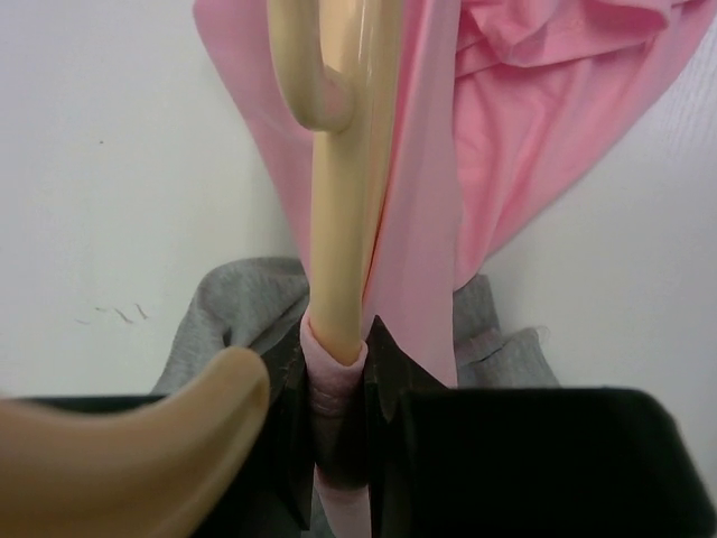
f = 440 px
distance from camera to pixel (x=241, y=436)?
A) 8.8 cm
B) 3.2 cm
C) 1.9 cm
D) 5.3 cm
D
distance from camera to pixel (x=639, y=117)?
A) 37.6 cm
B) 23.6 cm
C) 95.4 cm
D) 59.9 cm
B
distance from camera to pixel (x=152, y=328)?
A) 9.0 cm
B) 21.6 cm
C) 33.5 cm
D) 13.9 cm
C
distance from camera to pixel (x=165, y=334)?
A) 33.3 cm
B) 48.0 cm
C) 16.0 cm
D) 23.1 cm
A
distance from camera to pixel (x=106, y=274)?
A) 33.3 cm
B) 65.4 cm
A
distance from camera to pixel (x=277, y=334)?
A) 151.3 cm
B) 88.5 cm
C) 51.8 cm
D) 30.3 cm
D
